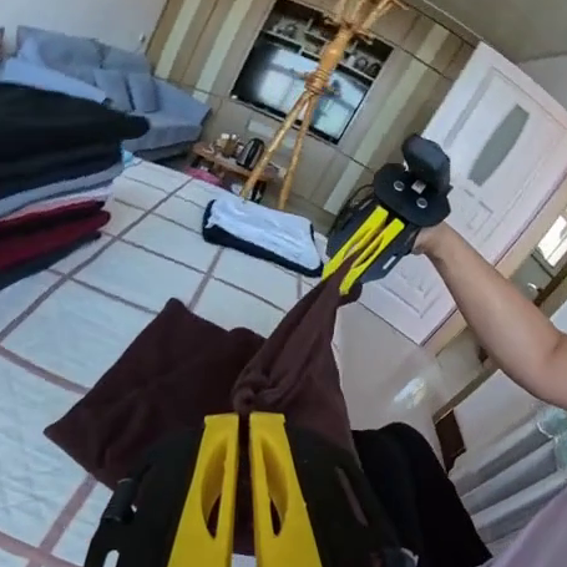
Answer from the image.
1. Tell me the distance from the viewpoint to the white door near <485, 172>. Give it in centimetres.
209.3 centimetres
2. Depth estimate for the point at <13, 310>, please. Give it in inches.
14.5 inches
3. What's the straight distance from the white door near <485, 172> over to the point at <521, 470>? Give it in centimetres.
177.7 centimetres
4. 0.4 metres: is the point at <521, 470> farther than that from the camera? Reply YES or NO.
YES
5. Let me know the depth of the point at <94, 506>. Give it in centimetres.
22.1 centimetres
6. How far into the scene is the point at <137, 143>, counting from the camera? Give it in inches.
90.3 inches
